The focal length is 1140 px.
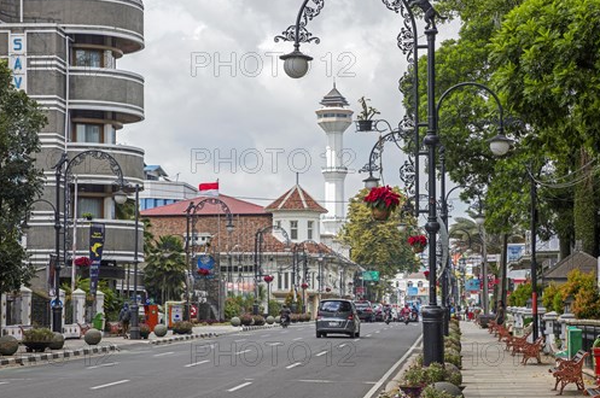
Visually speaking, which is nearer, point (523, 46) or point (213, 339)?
point (523, 46)

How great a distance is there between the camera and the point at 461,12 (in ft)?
122

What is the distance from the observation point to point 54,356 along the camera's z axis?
36838mm

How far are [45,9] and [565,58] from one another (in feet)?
195

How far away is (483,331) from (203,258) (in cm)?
1852

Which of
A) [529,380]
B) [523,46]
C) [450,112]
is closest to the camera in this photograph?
[523,46]

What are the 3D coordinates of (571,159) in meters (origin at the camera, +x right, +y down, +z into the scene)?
(7.89, -1.14, 33.15)

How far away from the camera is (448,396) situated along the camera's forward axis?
13.6 metres

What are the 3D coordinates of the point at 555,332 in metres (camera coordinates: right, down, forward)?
(8.51, 4.43, 37.96)

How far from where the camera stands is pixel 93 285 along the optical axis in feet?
180

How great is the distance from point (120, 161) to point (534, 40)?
56.4m

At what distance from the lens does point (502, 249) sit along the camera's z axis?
6836cm

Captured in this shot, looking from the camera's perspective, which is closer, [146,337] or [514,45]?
[514,45]

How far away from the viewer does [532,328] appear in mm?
42113

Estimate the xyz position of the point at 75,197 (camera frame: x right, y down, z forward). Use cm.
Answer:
(-1316, -11, 6711)

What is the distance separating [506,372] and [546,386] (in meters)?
5.26

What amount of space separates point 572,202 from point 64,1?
119 feet

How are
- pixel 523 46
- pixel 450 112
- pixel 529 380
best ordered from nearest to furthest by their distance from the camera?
pixel 523 46 → pixel 529 380 → pixel 450 112

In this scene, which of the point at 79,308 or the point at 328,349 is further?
the point at 79,308

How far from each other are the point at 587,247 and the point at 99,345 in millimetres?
18970

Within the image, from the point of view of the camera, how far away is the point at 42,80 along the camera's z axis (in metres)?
69.3

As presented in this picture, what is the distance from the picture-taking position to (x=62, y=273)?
224 feet

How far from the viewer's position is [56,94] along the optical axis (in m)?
69.5
